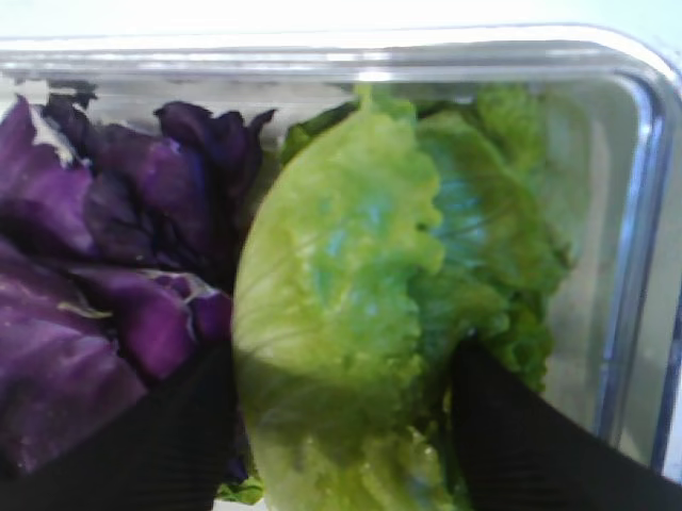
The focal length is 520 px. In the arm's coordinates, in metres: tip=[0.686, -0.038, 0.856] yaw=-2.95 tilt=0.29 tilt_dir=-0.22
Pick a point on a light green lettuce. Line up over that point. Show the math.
Light green lettuce: at (352, 277)
Spot straight below the gripper: (343, 383)
Error right in the picture ≈ 0.006 m
Error up in the picture ≈ 0.032 m
Picture right, in the arm's axes = (cos(yaw), sin(yaw)) = (cos(-2.95), sin(-2.95)) = (-0.982, -0.190)
Picture up, in the arm's axes = (-sin(yaw), cos(yaw)) = (0.190, -0.982)
Move = error right × picture right + error up × picture up = 0.006 × (-0.982, -0.190) + 0.032 × (0.190, -0.982) = (0.000, -0.033) m
Goal = tip + move = (0.686, -0.038) + (0.000, -0.033) = (0.686, -0.071) m
Length of the move = √(0.000² + (-0.033)²) = 0.033 m
Lined up to begin with (within 0.02 m)? 0.033 ≥ 0.02, so no
